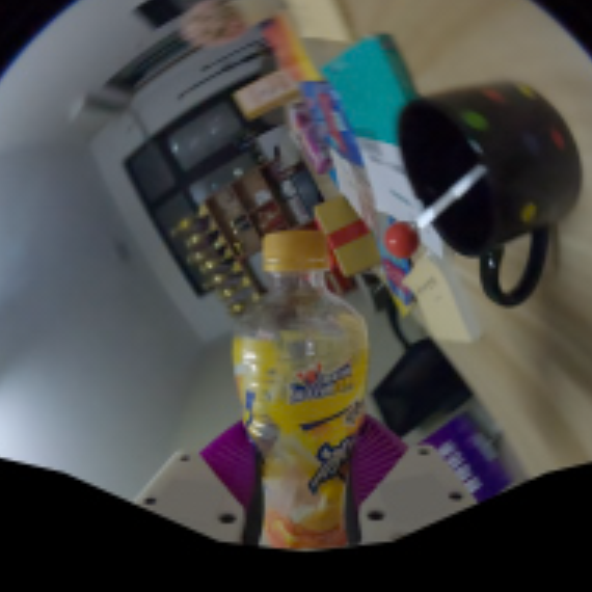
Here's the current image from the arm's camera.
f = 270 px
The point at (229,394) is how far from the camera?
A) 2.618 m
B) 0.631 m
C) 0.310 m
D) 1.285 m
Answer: A
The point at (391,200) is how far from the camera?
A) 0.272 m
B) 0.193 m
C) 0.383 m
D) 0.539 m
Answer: C
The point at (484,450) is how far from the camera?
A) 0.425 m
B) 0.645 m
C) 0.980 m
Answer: C
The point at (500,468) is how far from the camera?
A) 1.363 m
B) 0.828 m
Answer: B
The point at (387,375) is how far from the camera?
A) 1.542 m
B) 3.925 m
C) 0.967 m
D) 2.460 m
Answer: A
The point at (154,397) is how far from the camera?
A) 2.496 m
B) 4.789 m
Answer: A
